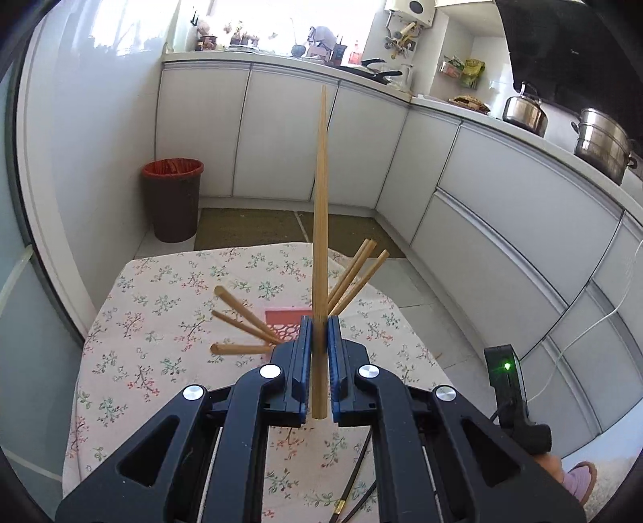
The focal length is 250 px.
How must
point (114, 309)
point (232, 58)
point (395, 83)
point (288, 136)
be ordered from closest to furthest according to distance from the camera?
point (114, 309) → point (232, 58) → point (288, 136) → point (395, 83)

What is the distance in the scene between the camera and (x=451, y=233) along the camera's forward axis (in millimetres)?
898

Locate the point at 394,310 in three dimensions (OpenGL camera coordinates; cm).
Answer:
(15.5, -10.1, -50.7)

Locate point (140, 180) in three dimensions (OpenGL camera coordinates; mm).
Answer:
(-733, 333, -767)

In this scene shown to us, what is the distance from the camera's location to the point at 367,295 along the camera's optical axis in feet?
1.740

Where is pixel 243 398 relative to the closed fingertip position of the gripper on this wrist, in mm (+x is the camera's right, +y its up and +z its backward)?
(-22, -4, 69)

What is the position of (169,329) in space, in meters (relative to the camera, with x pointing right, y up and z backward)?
(-0.250, -0.109, -0.342)

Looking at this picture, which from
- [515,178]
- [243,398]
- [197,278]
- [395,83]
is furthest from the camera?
[395,83]

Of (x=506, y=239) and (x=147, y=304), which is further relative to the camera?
(x=506, y=239)

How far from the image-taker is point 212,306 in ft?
1.323

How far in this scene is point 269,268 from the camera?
51.1 cm

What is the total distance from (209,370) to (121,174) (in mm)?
732

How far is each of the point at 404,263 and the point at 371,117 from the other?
0.754 metres

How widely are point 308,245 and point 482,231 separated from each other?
24.93 inches

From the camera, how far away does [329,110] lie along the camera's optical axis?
99.4 cm

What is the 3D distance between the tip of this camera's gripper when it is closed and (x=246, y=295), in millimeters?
344

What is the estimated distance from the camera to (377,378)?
71 millimetres

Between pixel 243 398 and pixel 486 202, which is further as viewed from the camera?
pixel 486 202

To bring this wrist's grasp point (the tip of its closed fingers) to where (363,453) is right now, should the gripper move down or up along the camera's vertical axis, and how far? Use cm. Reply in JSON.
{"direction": "down", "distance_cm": 22.1}

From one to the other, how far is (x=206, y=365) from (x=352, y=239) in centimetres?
102.3

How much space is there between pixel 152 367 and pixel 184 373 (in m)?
0.052

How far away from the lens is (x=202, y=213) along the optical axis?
44.08 inches

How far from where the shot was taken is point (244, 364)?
336mm

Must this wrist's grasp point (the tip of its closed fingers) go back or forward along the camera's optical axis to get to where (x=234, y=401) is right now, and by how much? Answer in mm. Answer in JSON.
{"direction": "back", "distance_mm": 71}

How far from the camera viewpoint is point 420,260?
111.2 cm

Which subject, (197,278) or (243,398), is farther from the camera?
(197,278)

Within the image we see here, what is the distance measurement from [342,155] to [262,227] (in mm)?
533
